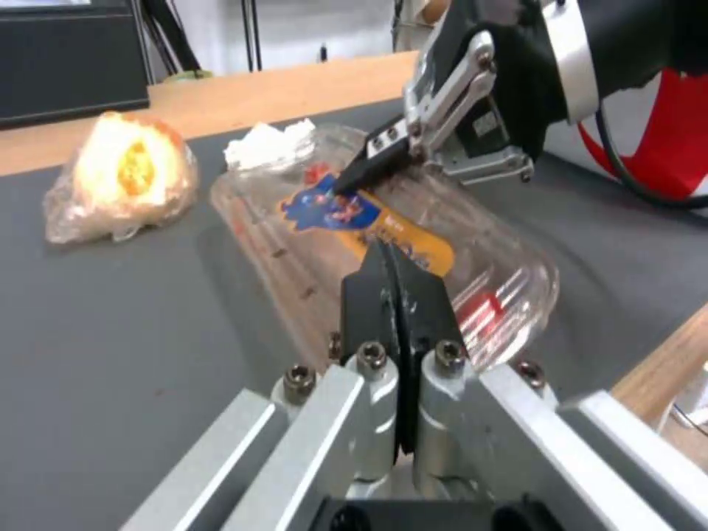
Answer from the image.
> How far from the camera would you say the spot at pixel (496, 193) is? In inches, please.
about 12.2 inches
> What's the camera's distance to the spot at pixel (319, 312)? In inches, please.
about 8.0 inches
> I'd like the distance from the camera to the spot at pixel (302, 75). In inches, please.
about 24.7 inches
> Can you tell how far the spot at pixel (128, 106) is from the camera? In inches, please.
about 19.0 inches
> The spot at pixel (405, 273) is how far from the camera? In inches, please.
about 4.9 inches
